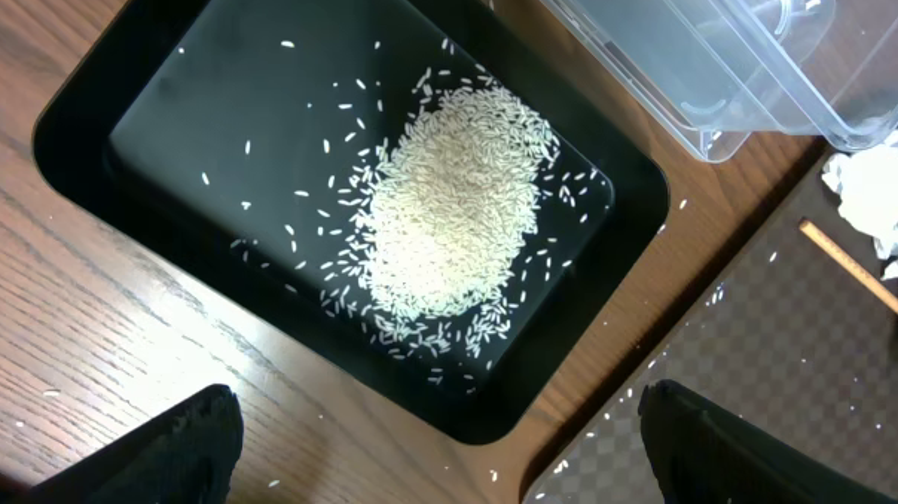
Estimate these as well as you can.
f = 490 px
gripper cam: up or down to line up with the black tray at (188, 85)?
up

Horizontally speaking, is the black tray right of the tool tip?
no

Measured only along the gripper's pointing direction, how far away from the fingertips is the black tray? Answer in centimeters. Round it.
18 cm

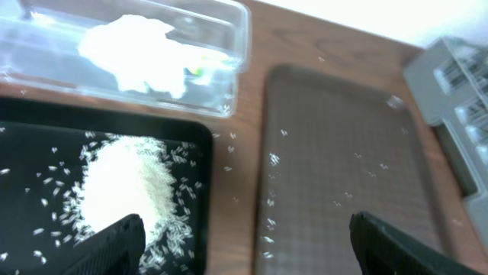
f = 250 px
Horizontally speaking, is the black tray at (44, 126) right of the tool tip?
no

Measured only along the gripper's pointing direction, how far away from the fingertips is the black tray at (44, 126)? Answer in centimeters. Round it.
20 cm

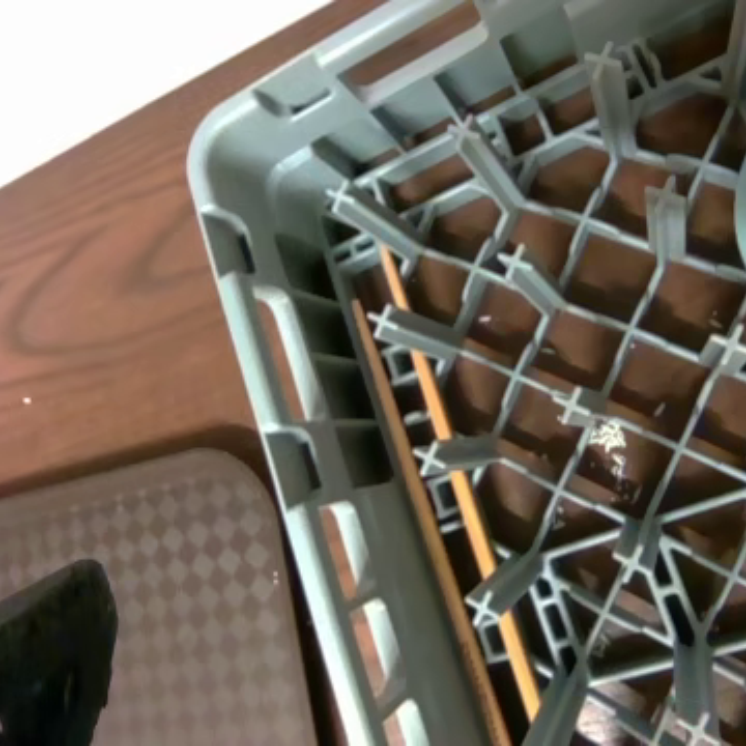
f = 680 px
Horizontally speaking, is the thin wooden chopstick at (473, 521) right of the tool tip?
yes

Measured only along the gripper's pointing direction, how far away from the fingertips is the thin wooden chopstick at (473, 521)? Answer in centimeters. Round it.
17 cm

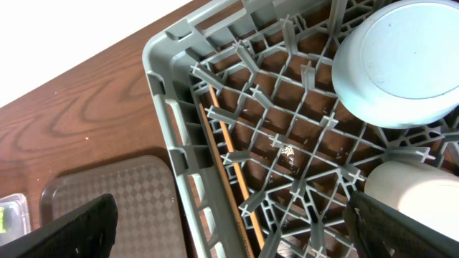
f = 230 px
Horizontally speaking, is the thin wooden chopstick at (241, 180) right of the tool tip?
yes

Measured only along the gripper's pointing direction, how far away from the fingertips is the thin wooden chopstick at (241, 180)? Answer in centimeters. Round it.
17 cm

